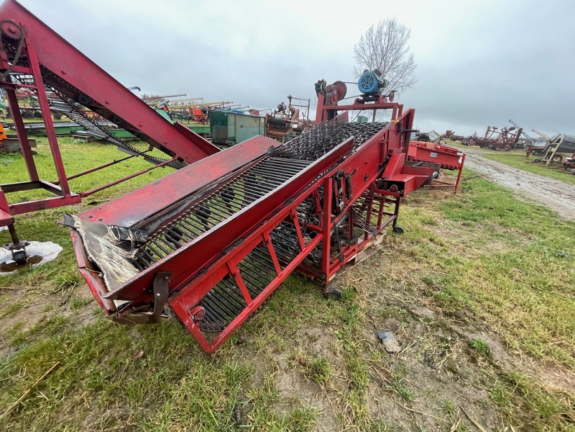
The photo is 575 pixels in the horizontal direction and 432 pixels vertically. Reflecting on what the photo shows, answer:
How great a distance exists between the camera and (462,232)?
470cm

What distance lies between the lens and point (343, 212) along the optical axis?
101 inches

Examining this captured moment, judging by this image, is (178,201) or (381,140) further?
(381,140)

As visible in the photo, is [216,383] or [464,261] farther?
[464,261]

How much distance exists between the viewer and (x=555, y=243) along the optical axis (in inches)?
168

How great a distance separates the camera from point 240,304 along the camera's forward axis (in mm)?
2295

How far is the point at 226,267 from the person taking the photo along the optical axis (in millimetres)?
1712

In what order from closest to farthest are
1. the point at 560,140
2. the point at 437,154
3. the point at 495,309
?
the point at 495,309
the point at 437,154
the point at 560,140

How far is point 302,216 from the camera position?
2949 mm

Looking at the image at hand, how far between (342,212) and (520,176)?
1300 cm

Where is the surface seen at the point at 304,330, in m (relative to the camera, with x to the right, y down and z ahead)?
(0.16, 1.08, 2.33)

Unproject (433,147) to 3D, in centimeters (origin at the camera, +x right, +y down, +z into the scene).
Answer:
(390, -184, 659)

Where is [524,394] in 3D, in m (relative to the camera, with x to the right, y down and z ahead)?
(1.75, 1.32, 1.82)

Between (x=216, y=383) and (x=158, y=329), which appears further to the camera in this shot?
(x=158, y=329)

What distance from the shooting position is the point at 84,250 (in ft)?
5.17

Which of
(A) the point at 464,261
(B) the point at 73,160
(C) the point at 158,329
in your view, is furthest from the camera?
(B) the point at 73,160

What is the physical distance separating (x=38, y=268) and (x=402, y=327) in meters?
4.12

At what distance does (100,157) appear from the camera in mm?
9383

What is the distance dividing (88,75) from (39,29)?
1.43 feet

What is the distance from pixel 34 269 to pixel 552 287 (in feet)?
20.5

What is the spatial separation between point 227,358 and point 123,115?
280 centimetres

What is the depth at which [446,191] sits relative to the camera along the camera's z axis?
757 cm

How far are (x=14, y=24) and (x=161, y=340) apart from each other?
294 centimetres
